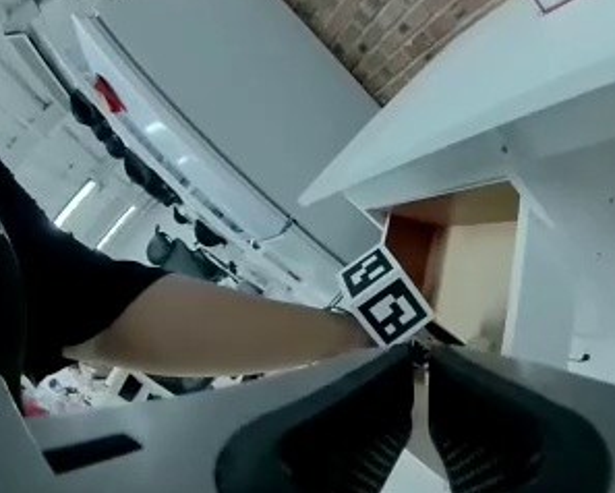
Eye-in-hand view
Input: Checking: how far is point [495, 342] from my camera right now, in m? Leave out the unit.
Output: 0.371
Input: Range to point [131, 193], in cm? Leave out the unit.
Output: 519.6
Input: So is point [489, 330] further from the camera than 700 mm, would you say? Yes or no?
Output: No
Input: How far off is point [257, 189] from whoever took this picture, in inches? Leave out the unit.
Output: 36.2
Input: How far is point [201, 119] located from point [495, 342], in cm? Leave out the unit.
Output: 89.2
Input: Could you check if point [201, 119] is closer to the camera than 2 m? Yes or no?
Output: Yes
